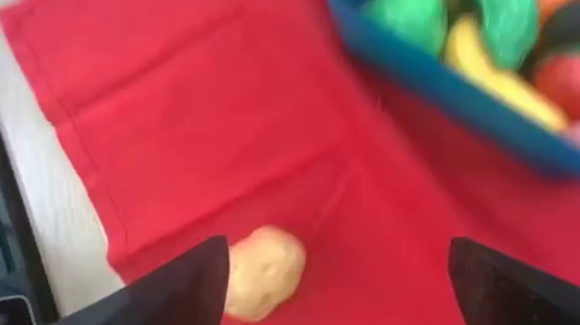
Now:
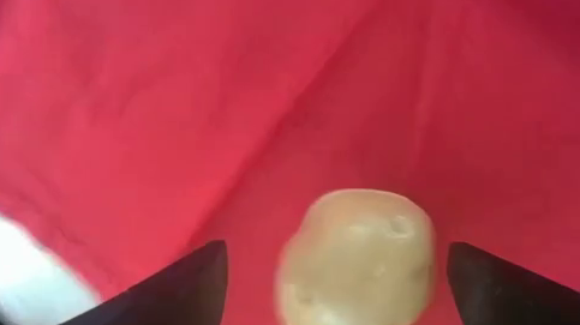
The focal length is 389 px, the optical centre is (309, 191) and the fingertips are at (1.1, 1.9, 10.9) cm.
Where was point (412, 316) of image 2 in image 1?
[283, 295]
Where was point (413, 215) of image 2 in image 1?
[298, 247]
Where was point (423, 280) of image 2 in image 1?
[291, 278]
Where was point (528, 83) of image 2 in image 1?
[377, 216]
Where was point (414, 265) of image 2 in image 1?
[289, 269]
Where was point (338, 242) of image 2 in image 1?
[259, 247]
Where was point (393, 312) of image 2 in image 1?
[272, 288]
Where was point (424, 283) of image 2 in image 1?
[291, 281]
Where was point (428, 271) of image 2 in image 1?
[294, 276]
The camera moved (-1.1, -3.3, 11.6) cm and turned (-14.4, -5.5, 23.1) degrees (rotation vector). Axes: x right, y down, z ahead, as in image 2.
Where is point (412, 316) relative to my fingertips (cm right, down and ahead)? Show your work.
In image 1: (283, 295)
Lens distortion: small
Without the rotation = (283, 295) rotated by (14.4, 5.5, -23.1) degrees = (342, 192)
Parallax in y = 192 - 316 = -124 px
Pixels from centre = 192 - 191 = 1 px
Depth = (focal length * move down - pixels from centre * move ahead) / parallax = (389 * (-3.3) - 1 * 11.6) / (-124) = (-1283.7 - 11.6) / (-124) = -1295.3 / (-124) = 10.4 cm
Right of the camera = (x - centre x) * depth / focal length = (412 - 309) * 10.4 / 389 = 2.8 cm
Down from the camera = (y - centre y) * depth / focal length = (316 - 191) * 10.4 / 389 = 3.3 cm
Offset = (right, down, depth) - fingertips = (2.8, 3.3, 10.4) - (1.1, 1.9, 10.9) = (1.7, 1.4, -0.5) cm
Between the fingers? maybe
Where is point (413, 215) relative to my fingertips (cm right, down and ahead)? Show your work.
In image 1: (298, 247)
Lens distortion: small
Without the rotation = (298, 247) rotated by (14.4, 5.5, -23.1) degrees = (338, 144)
Parallax in x = 338 - 413 = -75 px
Pixels from centre = 338 - 309 = 29 px
Depth = (focal length * move right - pixels from centre * move ahead) / parallax = (389 * (-1.1) - 29 * 11.6) / (-75) = (-427.9 - 336.4) / (-75) = -764.3 / (-75) = 10.2 cm
Right of the camera = (x - centre x) * depth / focal length = (413 - 309) * 10.2 / 389 = 2.7 cm
Down from the camera = (y - centre y) * depth / focal length = (215 - 191) * 10.2 / 389 = 0.6 cm
Offset = (right, down, depth) - fingertips = (2.7, 0.6, 10.2) - (1.1, 1.9, 10.9) = (1.6, -1.3, -0.7) cm
Between the fingers? maybe
